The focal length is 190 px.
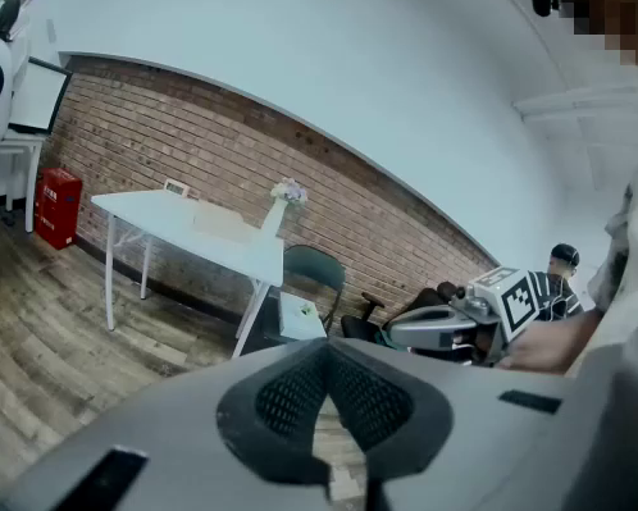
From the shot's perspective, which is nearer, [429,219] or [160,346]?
[160,346]

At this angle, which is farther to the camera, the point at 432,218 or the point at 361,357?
the point at 432,218

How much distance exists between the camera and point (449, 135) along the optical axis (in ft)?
3.297

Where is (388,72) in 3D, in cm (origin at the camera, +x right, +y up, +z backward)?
(41.5, 109.3, -82.8)

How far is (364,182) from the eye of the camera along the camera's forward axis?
1187 mm

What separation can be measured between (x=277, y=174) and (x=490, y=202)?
1.657 meters

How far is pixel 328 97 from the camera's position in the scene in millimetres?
858

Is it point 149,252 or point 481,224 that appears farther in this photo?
point 481,224

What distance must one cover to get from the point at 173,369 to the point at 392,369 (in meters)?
1.264

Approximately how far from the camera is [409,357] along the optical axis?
0.083 meters

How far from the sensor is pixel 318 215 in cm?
121.6

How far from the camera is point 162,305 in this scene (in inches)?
45.23

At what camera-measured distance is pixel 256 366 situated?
8.0cm

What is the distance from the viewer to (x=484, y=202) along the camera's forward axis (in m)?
1.214

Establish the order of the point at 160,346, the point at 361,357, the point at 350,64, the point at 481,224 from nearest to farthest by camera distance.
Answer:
the point at 361,357
the point at 350,64
the point at 160,346
the point at 481,224

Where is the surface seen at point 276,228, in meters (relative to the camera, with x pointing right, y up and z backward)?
(-0.251, 0.155, -1.105)

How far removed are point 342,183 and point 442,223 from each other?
89.2 centimetres

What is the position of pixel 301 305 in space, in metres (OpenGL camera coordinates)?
(-0.106, -0.307, -1.170)

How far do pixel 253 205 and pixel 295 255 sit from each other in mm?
406

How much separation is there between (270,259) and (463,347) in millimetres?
757

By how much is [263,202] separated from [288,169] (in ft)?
0.846

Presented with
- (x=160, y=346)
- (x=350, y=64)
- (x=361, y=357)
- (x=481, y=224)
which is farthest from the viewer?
(x=481, y=224)

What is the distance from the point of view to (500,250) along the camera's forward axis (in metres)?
1.408
